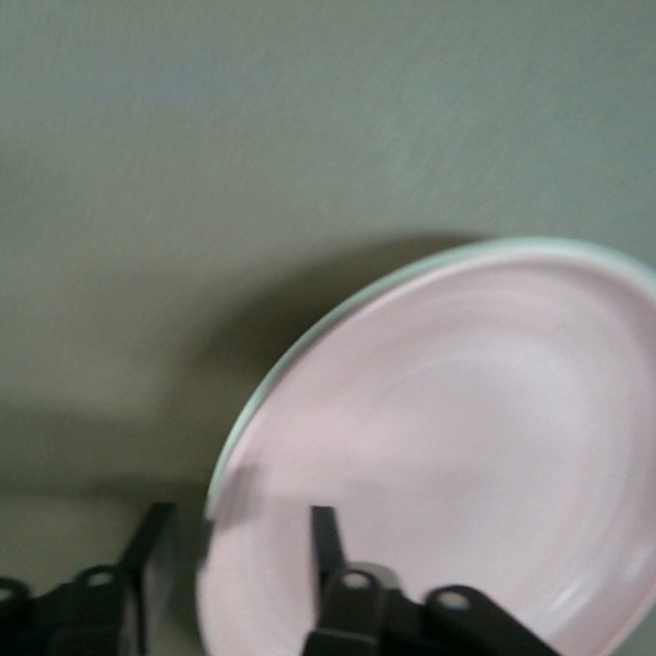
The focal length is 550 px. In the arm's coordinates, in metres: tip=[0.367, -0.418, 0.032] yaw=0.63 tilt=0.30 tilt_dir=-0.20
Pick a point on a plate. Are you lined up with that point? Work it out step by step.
Plate: pixel (504, 413)
Spot straight below the gripper: (234, 523)
Error right in the image ≈ 0.096 m
Error up in the image ≈ 0.028 m
Image right, in the arm's axes = (cos(yaw), sin(yaw)) = (cos(0.63), sin(0.63)) = (0.808, 0.589)
Image up, in the arm's axes = (-sin(yaw), cos(yaw)) = (-0.589, 0.808)
Move = error right × image right + error up × image up = 0.096 × (0.808, 0.589) + 0.028 × (-0.589, 0.808) = (0.061, 0.079) m
Goal = tip + move = (0.367, -0.418) + (0.061, 0.079) = (0.428, -0.339) m
Length of the move = √(0.061² + 0.079²) = 0.100 m
Lined up (within 0.02 m)? 0.100 ≥ 0.02, so no
